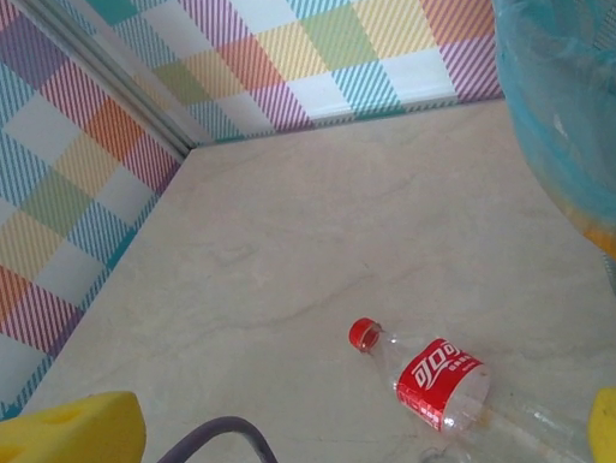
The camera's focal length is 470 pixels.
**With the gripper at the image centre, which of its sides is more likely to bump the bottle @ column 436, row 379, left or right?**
right

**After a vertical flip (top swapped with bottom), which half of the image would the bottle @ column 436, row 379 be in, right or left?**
right

